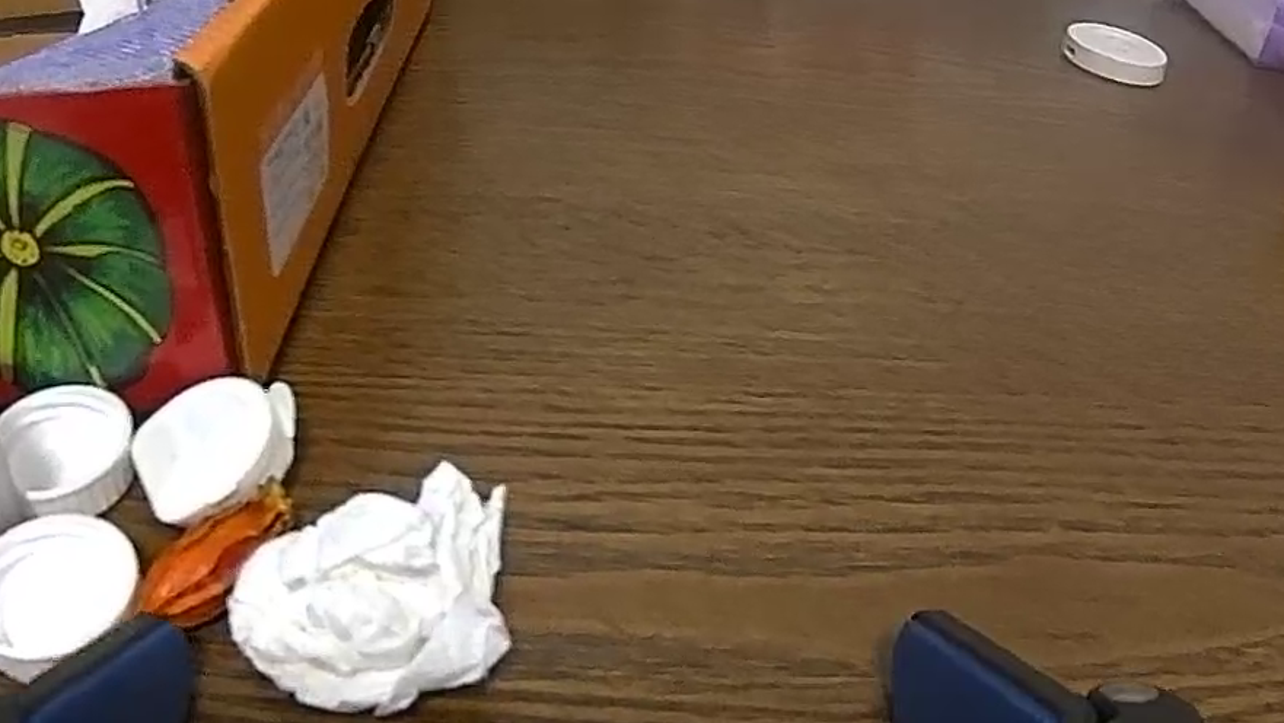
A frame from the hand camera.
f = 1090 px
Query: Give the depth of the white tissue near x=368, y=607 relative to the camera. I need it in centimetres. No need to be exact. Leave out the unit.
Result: 15
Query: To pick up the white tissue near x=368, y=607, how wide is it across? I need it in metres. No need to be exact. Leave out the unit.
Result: 0.04
